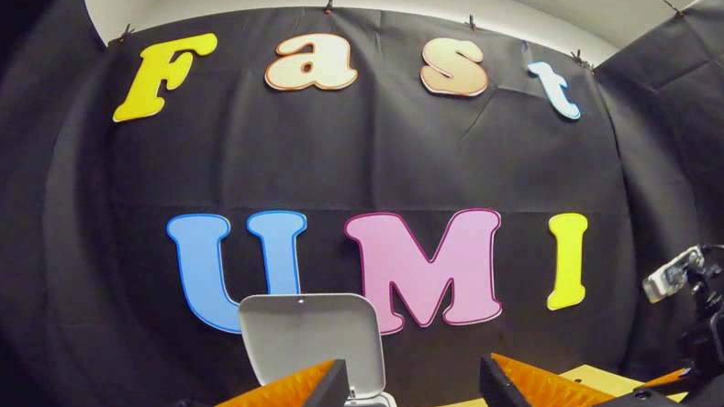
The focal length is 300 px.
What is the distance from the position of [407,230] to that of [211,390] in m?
0.739

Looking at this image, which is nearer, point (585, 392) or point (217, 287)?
point (585, 392)

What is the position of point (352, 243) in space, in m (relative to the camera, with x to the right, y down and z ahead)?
(-0.021, 0.097, 0.626)

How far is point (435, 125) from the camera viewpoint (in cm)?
67.3

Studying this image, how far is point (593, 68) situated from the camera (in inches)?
32.44

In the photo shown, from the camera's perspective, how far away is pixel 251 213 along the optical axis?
24.43 inches

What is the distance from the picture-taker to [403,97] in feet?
2.222

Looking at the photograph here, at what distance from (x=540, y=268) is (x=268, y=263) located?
65.9cm

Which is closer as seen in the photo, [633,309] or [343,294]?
[343,294]

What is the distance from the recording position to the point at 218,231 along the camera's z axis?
604 millimetres

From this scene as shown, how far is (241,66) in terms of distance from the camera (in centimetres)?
66.7

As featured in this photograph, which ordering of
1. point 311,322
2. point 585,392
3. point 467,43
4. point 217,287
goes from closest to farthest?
point 585,392, point 311,322, point 217,287, point 467,43

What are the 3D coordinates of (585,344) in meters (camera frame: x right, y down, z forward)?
(0.667, 0.493, 0.600)

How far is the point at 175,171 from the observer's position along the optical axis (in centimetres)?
61.4

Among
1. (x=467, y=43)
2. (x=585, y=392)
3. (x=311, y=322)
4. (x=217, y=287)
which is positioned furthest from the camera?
(x=467, y=43)

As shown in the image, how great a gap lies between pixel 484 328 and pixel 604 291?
1.425 ft

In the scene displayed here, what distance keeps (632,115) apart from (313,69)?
1071 mm

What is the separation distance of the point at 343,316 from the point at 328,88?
0.580m

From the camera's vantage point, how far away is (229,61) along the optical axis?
2.190 ft

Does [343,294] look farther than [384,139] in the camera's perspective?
No

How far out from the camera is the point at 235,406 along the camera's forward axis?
3.19 inches

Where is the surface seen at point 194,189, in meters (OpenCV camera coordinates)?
(-0.401, -0.042, 0.614)

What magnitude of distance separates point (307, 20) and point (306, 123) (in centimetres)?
42.7
